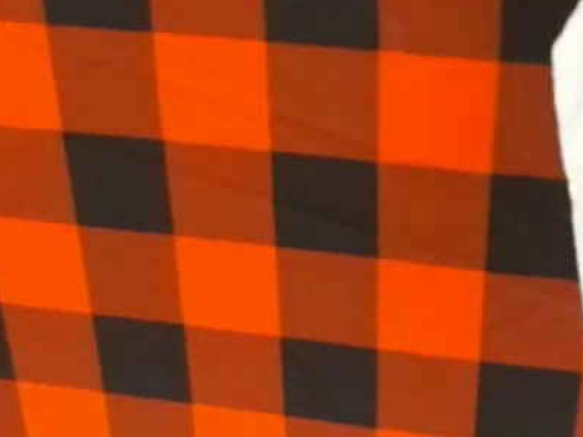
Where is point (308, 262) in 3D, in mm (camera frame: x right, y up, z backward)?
(7, -17, -430)

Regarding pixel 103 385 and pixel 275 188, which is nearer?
pixel 275 188

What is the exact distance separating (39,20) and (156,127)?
0.177 ft

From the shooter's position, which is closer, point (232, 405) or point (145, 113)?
point (145, 113)

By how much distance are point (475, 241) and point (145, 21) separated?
139 millimetres

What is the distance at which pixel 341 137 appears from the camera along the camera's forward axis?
1.311 feet

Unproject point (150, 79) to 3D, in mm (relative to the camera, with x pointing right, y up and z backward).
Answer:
(-48, 50, -420)

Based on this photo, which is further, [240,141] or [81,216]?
[81,216]

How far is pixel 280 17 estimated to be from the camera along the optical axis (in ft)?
1.274

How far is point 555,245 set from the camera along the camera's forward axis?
15.20 inches

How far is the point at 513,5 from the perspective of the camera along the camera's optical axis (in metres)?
0.354

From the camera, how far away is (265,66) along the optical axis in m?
0.399

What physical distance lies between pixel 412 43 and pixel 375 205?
0.065 meters

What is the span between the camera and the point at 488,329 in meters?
0.413

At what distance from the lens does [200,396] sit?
48.2 cm

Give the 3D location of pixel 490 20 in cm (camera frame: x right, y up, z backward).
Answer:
(6.5, 6.6, -35.9)

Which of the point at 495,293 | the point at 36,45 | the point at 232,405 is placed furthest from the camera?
the point at 232,405

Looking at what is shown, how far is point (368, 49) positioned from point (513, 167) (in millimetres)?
64

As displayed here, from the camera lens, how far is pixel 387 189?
40.2cm

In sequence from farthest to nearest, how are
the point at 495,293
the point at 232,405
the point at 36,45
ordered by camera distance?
1. the point at 232,405
2. the point at 36,45
3. the point at 495,293

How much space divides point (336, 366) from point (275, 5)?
147 mm

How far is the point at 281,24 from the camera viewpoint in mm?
389

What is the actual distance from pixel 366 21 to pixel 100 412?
22.9cm
